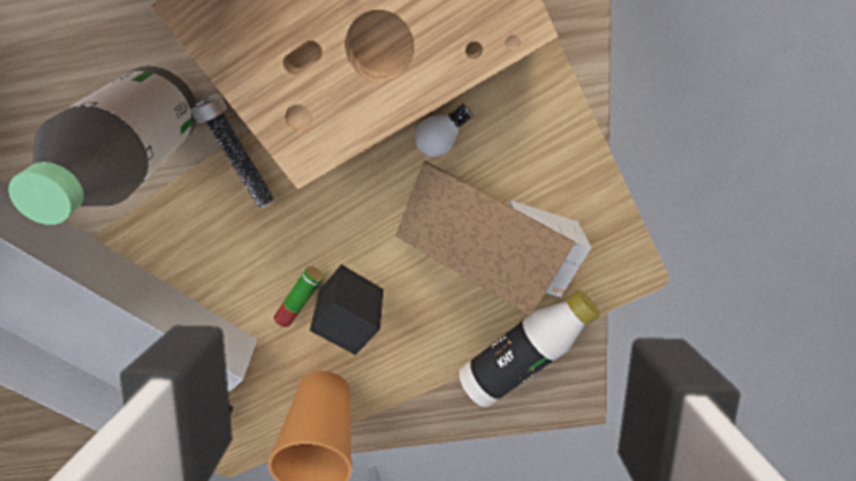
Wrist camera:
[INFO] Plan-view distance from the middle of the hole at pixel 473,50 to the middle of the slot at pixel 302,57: 10 cm
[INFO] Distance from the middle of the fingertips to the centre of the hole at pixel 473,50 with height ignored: 3 cm
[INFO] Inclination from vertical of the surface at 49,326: 90 deg
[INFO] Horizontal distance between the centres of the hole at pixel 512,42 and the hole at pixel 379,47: 8 cm
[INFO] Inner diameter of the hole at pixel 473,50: 1 cm
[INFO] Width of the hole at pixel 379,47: 4 cm
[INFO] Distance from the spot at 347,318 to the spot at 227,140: 17 cm
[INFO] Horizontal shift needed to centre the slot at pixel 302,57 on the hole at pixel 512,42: 12 cm
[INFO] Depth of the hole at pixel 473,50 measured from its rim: 1 cm
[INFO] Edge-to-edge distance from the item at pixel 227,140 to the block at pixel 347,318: 9 cm
